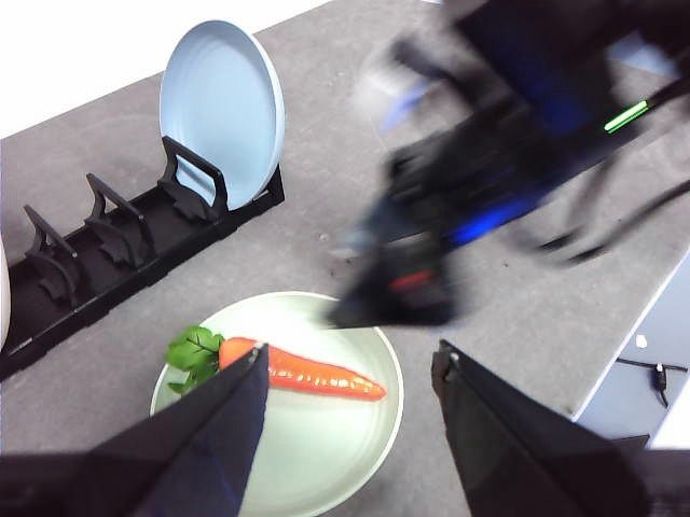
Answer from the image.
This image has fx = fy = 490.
Q: What's the camera's distance to the point at (321,306), in inches? Write numbers in words.
A: eighteen inches
Q: the point at (528,415) further from lens than the point at (494,122)
Answer yes or no.
A: no
Q: Which object, the point at (96,317) or the point at (334,135), has more distance to the camera?
A: the point at (334,135)
